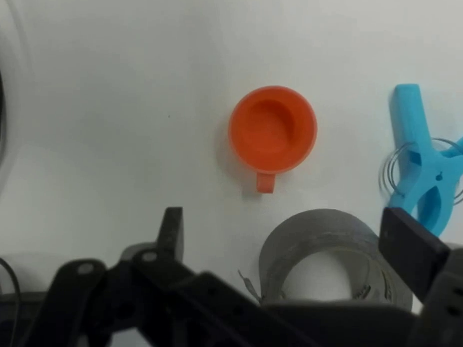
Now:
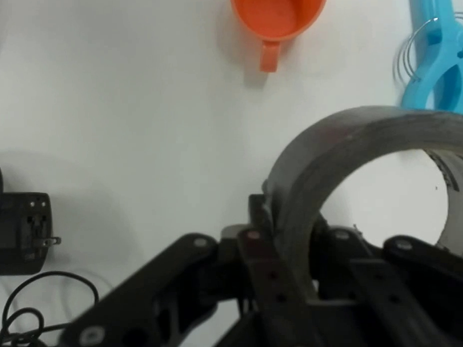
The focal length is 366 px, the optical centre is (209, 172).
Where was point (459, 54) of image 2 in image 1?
[438, 177]
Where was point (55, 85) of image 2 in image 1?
[66, 194]
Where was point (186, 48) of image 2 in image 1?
[188, 162]
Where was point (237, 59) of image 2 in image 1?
[236, 172]
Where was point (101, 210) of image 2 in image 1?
hidden
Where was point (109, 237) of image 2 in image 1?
hidden
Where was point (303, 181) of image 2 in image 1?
moved
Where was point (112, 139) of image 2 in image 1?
[120, 241]
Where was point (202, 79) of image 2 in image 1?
[203, 189]
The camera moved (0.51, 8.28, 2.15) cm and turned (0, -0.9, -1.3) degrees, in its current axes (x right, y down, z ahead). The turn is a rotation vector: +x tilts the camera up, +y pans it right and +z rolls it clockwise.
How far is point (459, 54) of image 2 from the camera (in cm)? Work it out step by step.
Match in image 1: (438, 177)
Lens distortion: small
With the camera's turn undone = (438, 177) rotated by (0, 0.9, 1.3) degrees = (446, 182)
Parallax in y = 182 - 54 = 128 px
Pixels from centre = 182 - 172 = 10 px
Depth = (focal length × move down - pixels from centre × move ahead) / parallax = (366 × 8.28 - 10 × 2.15) / 128 = (3030.48 - 21.5) / 128 = 3008.98 / 128 = 23.5 cm
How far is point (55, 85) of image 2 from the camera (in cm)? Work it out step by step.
Match in image 1: (66, 194)
Lens distortion: small
With the camera's turn undone = (66, 194) rotated by (0, 0.9, 1.3) degrees = (72, 191)
Parallax in y = 191 - 85 = 106 px
Pixels from centre = 191 - 172 = 19 px
Depth = (focal length × move down - pixels from centre × move ahead) / parallax = (366 × 8.28 - 19 × 2.15) / 106 = (3030.48 - 40.85) / 106 = 2989.63 / 106 = 28.2 cm
